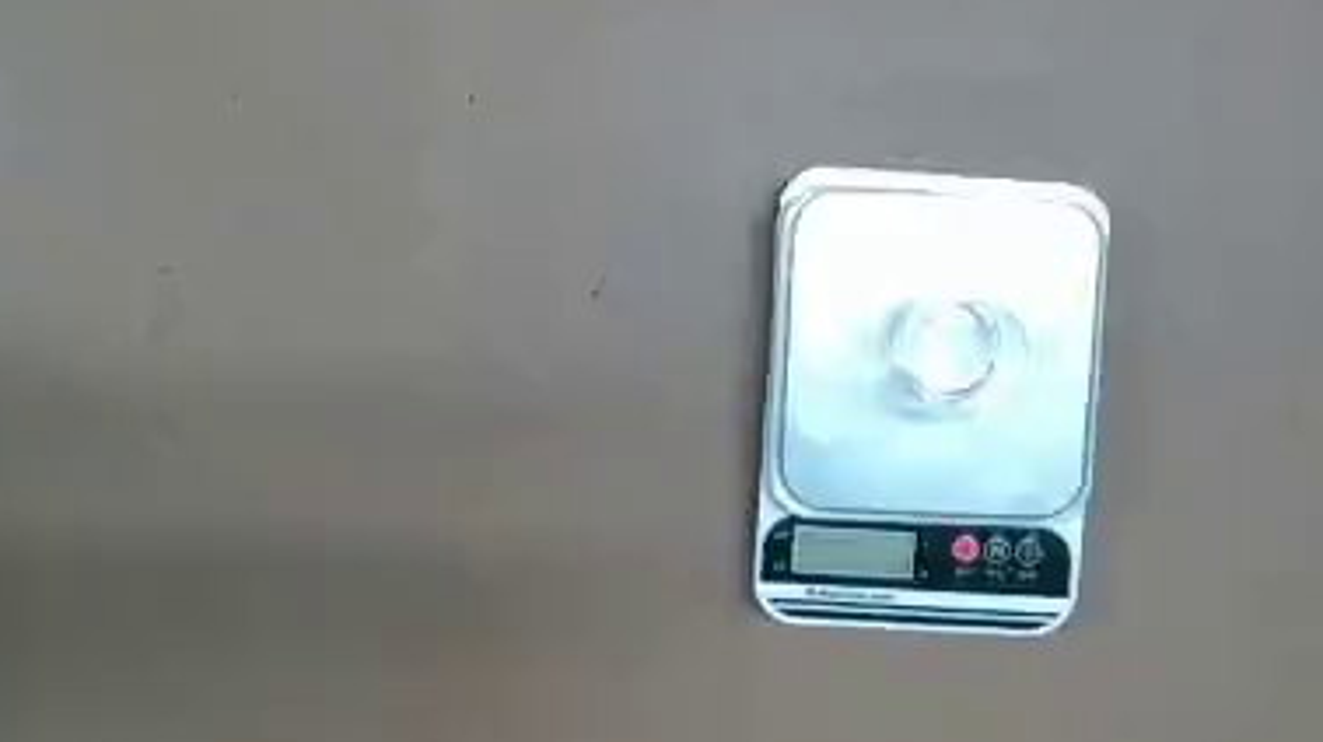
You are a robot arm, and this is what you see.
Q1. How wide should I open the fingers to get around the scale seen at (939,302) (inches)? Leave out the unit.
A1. 5.6

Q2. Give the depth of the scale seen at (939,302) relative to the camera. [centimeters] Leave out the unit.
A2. 58.3

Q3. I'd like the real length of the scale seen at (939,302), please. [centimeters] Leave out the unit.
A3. 20.1

